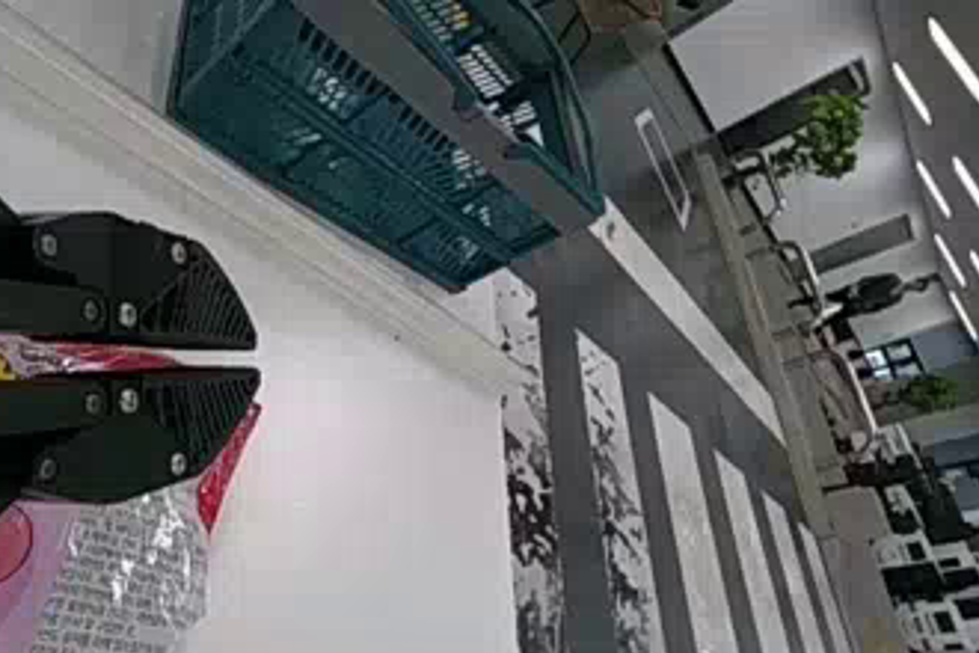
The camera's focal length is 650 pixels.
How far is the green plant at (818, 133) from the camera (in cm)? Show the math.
Actual size ~ 87.6 cm
Edge pixels: (818, 96), (818, 173)
Size in the image = 173 - 96 = 77 px
Distance from the camera = focal length * actual size / size in the image = 650 * 87.6 / 77 = 739.5 cm
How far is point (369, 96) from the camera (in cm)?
40.7
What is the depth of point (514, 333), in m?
2.359
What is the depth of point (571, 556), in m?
2.122
